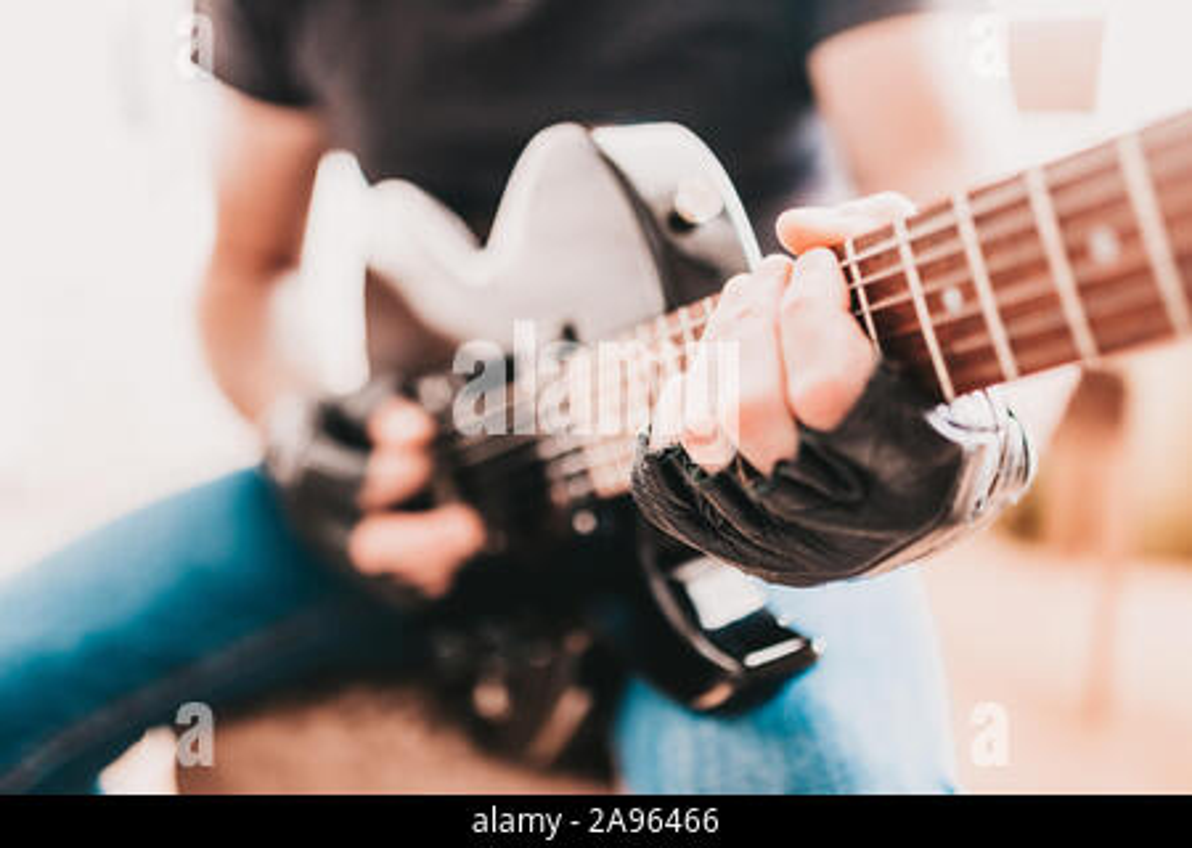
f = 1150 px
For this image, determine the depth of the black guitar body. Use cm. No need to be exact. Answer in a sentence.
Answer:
I'd say 61 centimeters.
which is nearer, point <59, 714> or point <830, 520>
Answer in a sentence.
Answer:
Point <830, 520> is the nearer one.
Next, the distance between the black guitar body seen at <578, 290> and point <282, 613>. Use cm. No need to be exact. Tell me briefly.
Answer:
29 centimeters or so.
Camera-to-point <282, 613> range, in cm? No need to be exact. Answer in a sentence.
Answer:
Its depth is about 72 centimeters.
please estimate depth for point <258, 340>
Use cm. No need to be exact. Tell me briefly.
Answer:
About 92 centimeters.
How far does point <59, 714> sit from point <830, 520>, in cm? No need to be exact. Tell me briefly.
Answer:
Roughly 48 centimeters in a straight line.
